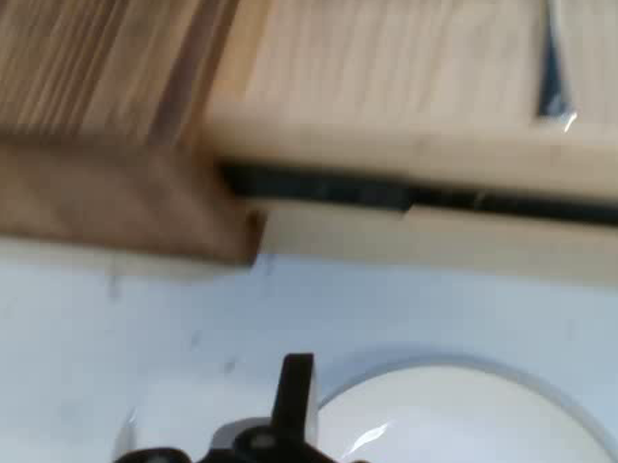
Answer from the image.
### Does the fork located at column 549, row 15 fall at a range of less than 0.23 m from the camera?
no

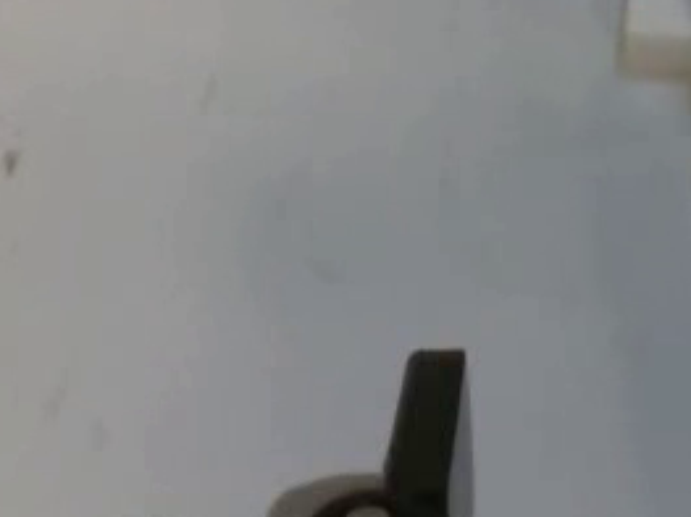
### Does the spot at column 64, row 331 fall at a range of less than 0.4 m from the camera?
yes

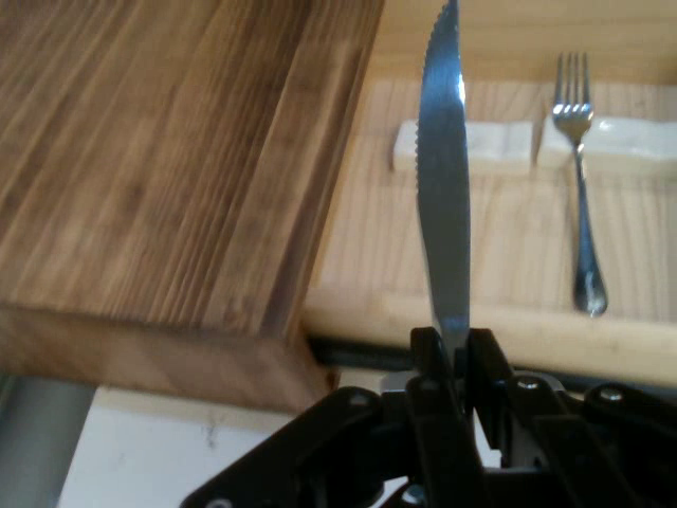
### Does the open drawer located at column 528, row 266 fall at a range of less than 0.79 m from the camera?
yes

